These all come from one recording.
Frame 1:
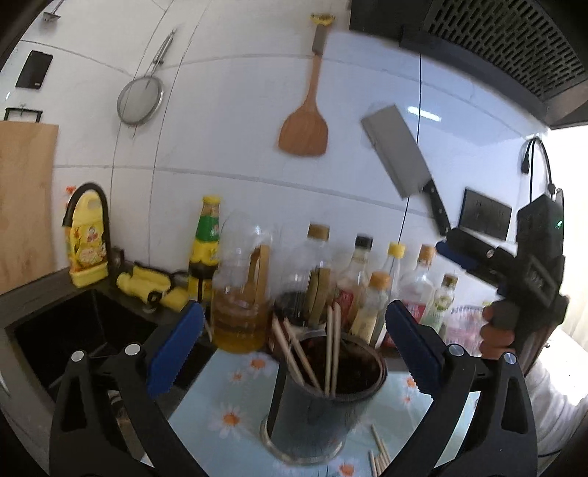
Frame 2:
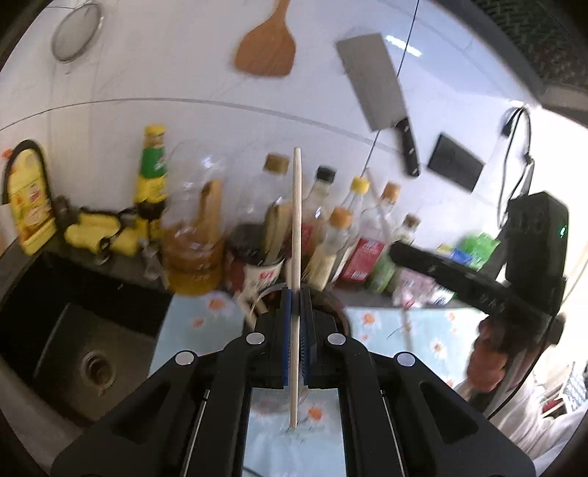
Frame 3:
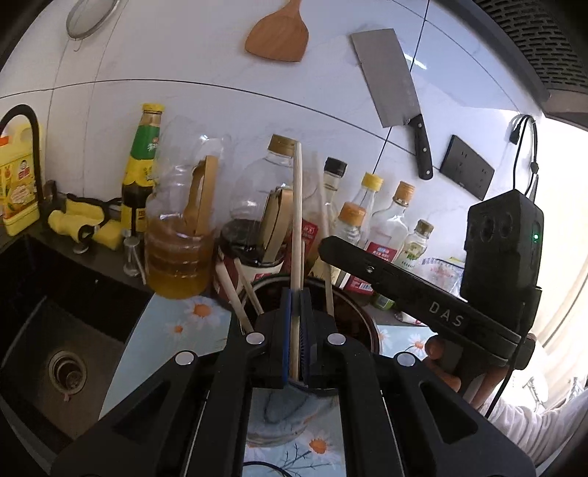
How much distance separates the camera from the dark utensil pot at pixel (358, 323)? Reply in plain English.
The camera is separated from the dark utensil pot at pixel (358, 323) by 0.169 metres.

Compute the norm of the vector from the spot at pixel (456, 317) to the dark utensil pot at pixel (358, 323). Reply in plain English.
The distance of the spot at pixel (456, 317) from the dark utensil pot at pixel (358, 323) is about 0.093 metres.

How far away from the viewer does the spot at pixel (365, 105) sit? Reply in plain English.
The camera is separated from the spot at pixel (365, 105) by 0.321 metres.

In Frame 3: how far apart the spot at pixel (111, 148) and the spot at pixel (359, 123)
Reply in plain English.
Measured in 3D, the distance from the spot at pixel (111, 148) to the spot at pixel (359, 123) is 0.475 metres.

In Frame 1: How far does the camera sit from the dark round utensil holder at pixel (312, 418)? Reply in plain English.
The distance between the camera and the dark round utensil holder at pixel (312, 418) comes out to 0.156 metres.

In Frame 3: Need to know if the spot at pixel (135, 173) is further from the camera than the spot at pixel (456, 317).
yes

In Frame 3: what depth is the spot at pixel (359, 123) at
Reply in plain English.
The spot at pixel (359, 123) is at a depth of 0.335 metres.

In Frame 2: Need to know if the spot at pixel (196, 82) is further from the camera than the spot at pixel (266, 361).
yes

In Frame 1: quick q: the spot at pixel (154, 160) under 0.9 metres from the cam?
yes

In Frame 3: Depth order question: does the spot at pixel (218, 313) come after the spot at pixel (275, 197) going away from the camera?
yes

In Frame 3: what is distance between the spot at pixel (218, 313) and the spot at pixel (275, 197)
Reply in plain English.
A string stretched from the spot at pixel (218, 313) to the spot at pixel (275, 197) would measure 0.196 metres.

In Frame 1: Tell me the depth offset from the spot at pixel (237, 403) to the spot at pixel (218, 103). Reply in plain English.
The front-to-back separation from the spot at pixel (237, 403) back to the spot at pixel (218, 103) is 0.163 metres.

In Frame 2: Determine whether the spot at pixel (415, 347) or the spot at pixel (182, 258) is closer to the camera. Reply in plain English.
Looking at the spot at pixel (415, 347) and the spot at pixel (182, 258), the camera sits closer to the spot at pixel (182, 258).

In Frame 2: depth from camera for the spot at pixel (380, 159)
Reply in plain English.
The distance between the camera and the spot at pixel (380, 159) comes out to 0.399 metres.

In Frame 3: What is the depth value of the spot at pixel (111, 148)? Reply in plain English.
Judging by eye, the spot at pixel (111, 148) is 0.316 metres from the camera.

